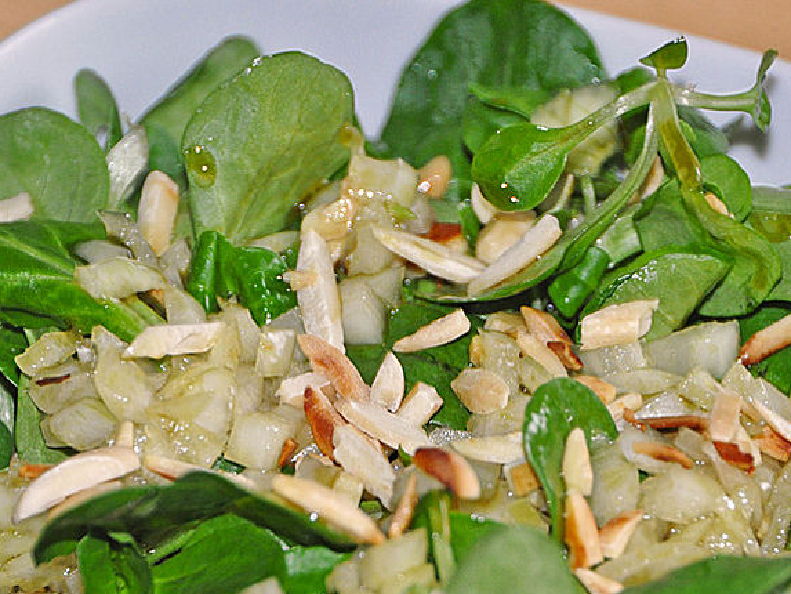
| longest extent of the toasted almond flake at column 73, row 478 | 19 mm |
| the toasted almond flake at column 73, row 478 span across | 4 mm |
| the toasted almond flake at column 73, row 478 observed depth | 275 mm |
